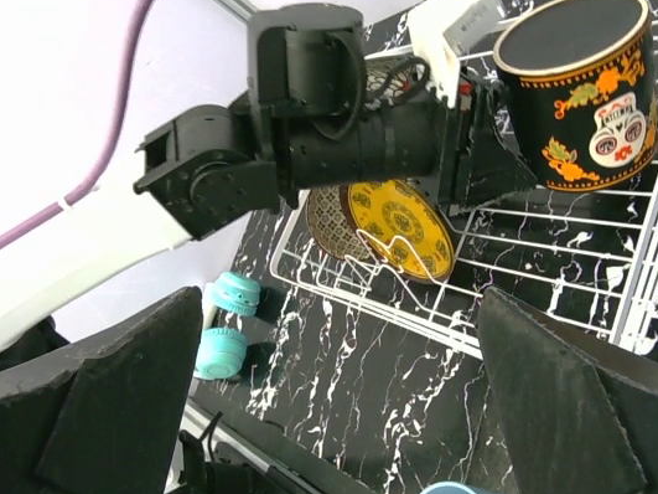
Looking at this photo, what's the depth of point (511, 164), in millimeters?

359 millimeters.

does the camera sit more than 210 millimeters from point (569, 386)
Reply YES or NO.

NO.

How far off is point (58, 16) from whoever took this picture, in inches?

30.0 inches.

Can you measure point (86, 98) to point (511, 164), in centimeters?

71.2 centimeters.

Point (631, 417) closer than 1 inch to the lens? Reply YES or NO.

NO.

